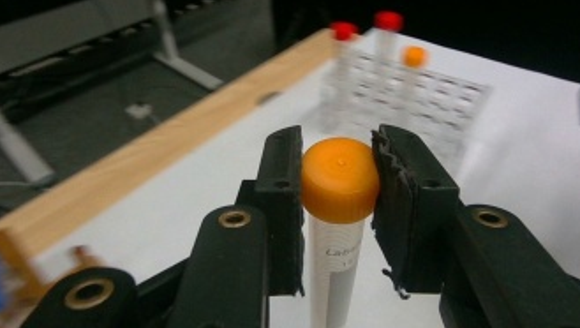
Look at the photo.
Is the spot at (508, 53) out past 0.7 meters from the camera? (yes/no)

Yes.

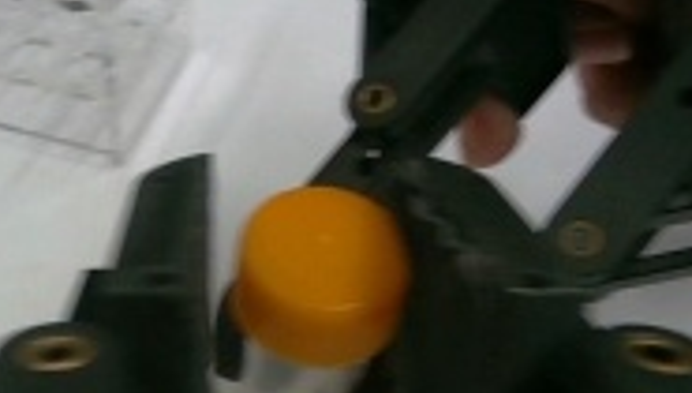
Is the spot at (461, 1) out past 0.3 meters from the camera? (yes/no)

No.

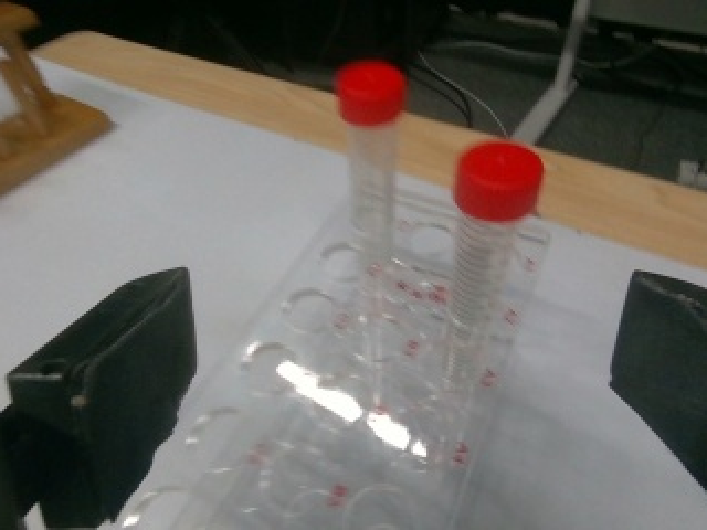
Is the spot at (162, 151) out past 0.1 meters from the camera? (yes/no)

Yes.

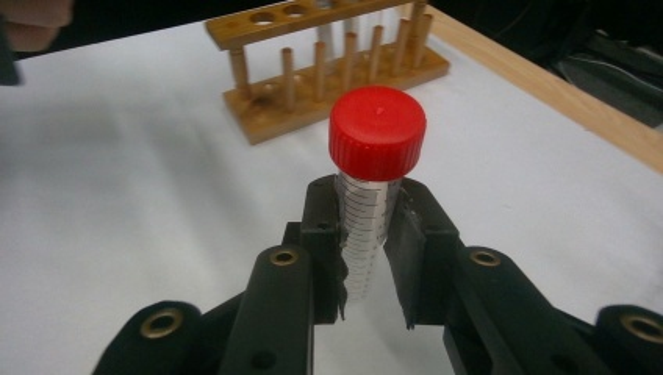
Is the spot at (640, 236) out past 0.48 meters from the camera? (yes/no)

No.

